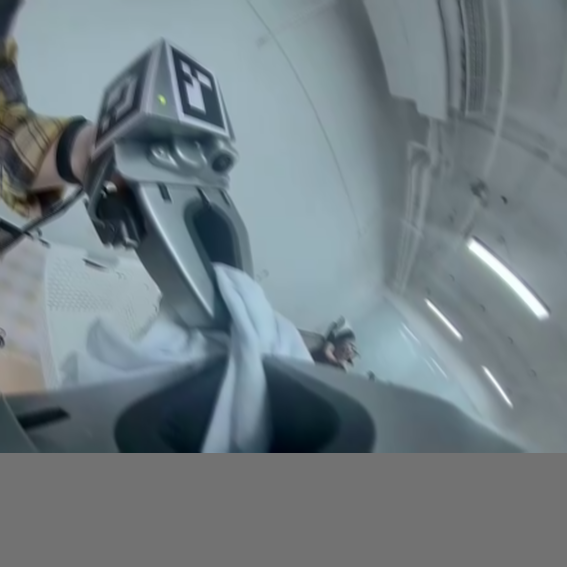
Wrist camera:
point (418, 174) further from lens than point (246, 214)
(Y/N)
Y.
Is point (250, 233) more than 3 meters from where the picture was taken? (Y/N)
N.
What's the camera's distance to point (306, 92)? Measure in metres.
Roughly 1.31 meters.
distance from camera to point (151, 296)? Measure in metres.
Roughly 0.39 meters.
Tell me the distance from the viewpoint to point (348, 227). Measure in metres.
Roughly 2.53 meters.
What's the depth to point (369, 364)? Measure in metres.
Roughly 4.29 meters.
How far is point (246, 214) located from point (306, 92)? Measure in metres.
Roughly 1.04 meters.
